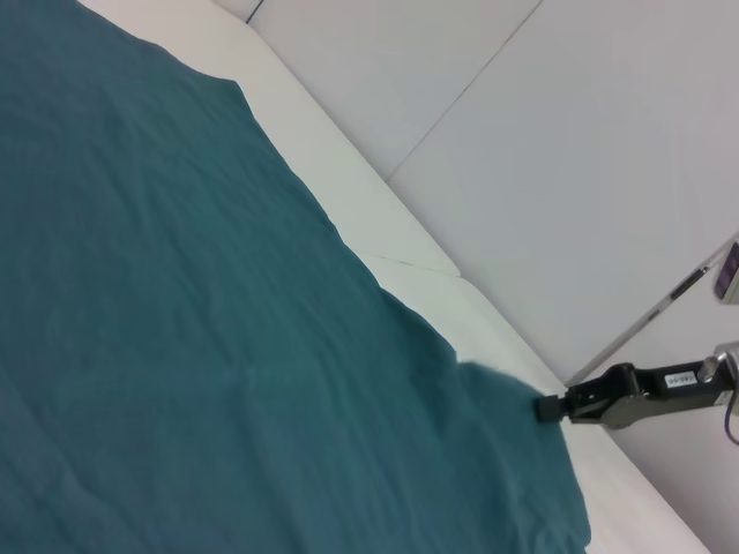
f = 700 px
* **foreground pick, the spot at <142, 409> vs the spot at <543, 500>:** spot at <142, 409>
* **distance from camera to the spot at <305, 107> (m):** 0.937
* **the spot at <126, 322> z-depth (m):** 0.343
